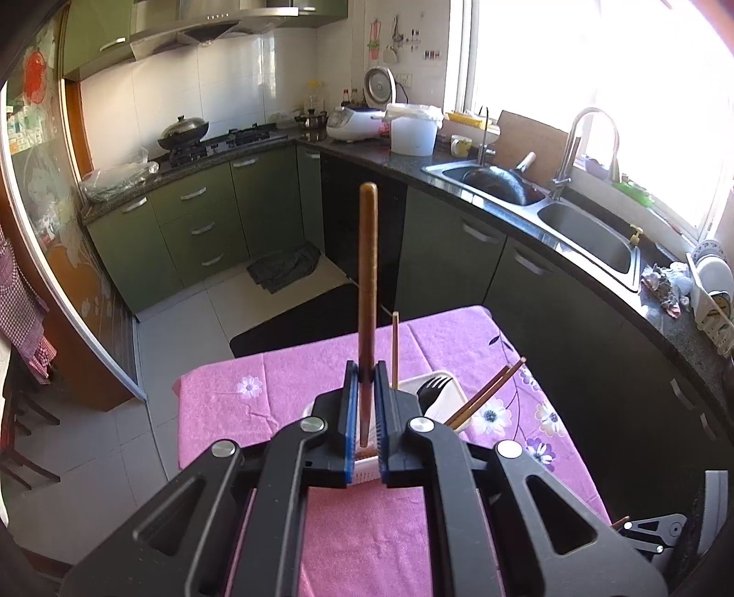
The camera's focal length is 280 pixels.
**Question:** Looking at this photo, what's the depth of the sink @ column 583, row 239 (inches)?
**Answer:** 31.4

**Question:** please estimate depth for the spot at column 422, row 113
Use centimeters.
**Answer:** 93.1

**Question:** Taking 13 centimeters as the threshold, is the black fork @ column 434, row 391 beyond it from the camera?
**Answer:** yep

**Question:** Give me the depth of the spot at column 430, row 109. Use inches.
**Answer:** 38.1

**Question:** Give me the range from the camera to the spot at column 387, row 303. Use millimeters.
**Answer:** 1403

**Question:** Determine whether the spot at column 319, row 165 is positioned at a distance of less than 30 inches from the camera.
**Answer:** nope

